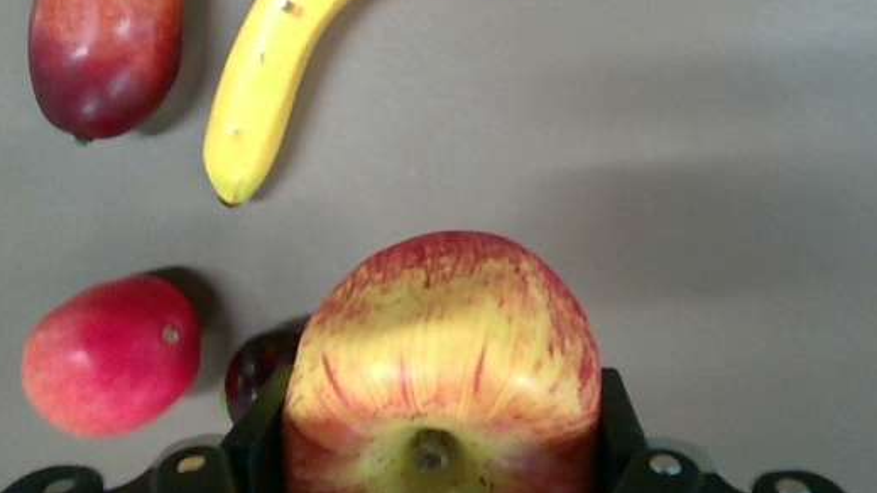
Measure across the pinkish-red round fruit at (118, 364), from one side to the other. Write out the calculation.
Real span ≈ 7.1 cm
Opposite edges: (75, 296), (153, 420)
Apparent span = √((153 − 75)² + (420 − 296)²) = 146 px
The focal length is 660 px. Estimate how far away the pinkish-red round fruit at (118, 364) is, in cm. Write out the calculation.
Distance from the camera = focal length × real span / apparent span = 660 × 7.1 / 146 = 32.1 cm
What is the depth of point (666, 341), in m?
0.350
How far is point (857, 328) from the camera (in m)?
0.343
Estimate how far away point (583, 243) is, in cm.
34.6
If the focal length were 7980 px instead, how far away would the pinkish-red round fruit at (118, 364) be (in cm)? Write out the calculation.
Distance from the camera = focal length × real span / apparent span = 7980 × 7.1 / 146 = 388.1 cm
